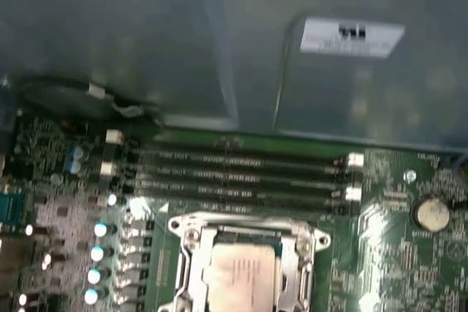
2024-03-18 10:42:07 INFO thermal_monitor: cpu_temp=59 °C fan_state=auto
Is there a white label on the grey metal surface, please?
Yes, there is a white label on it.
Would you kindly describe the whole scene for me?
The photo looks into an open computer, with a green circuit board filling the lower part and a grey metal panel above it. A processor sits in a metal socket frame below a row of long dark slots, with a round coin battery to the right. Small cylindrical components line the left side, and the image is somewhat blurry.
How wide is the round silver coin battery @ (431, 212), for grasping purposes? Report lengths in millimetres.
about 21 mm
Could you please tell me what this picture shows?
It shows a slightly blurry view of a green computer motherboard with a processor in its socket, mounted inside a grey metal case.
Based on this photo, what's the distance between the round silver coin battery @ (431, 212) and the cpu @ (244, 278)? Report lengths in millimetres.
about 124 mm
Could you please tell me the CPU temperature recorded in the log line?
The recorded CPU temperature is 59 °C.
